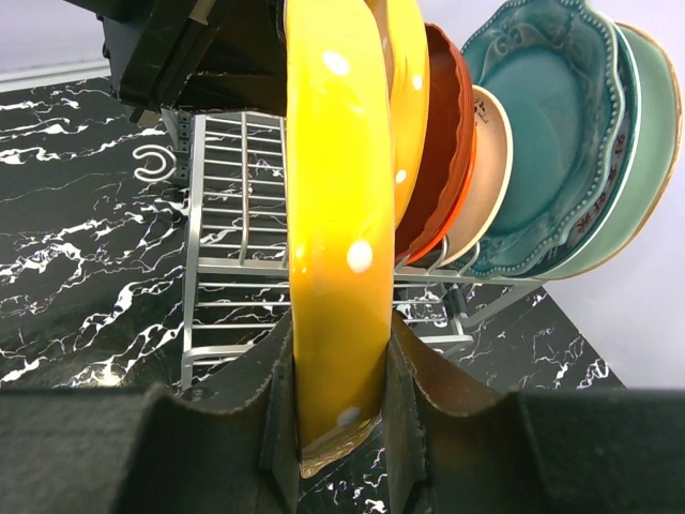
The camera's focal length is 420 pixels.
* **Euclidean the surface at (366, 196)–the surface at (125, 102):** 11 cm
* **depth at the surface at (373, 247):** 10 cm
* **3D distance between the surface at (166, 237) and the surface at (636, 130):** 46 cm
* **viewer distance to the surface at (366, 196):** 10 cm
* **the surface at (599, 48)–the surface at (621, 211) distance:** 10 cm
